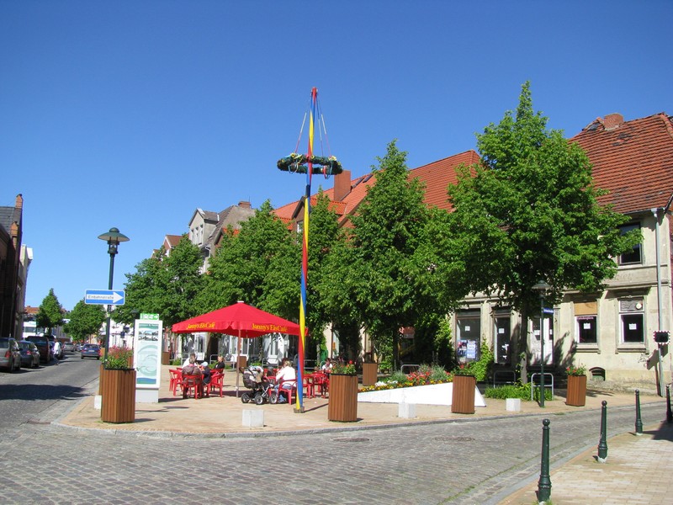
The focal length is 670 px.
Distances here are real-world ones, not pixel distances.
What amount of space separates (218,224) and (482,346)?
39.3 metres

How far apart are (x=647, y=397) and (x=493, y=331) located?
29.9 ft

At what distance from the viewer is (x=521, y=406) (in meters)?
20.3

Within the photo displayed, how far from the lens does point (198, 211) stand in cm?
6994

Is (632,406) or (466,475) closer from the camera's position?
(466,475)

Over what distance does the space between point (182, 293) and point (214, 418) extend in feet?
123

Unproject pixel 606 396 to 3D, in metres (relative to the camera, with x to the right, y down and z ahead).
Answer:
(10.18, 5.41, 25.33)

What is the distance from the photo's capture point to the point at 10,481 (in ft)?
26.6

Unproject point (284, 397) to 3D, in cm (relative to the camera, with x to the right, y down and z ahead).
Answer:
(-154, 433, 2003)

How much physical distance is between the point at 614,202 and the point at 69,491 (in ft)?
84.1

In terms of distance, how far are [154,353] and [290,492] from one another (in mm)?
11544

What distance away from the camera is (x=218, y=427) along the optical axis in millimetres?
13680

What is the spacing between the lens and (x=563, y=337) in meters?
29.5

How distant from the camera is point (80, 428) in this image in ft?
42.8

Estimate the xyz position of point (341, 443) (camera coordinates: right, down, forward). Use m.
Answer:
(0.10, 3.58, 12.60)

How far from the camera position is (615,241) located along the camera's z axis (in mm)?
21688

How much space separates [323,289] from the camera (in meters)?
27.0

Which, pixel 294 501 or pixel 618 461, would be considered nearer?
pixel 294 501

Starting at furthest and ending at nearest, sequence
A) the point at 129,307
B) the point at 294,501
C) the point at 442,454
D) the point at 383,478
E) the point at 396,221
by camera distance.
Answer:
the point at 129,307 > the point at 396,221 > the point at 442,454 > the point at 383,478 > the point at 294,501

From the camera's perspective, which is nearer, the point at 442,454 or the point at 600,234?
the point at 442,454

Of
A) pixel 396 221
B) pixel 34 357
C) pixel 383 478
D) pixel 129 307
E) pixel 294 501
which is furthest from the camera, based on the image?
pixel 129 307

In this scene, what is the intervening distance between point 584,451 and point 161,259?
49.8 meters

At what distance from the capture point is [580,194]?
21.6m
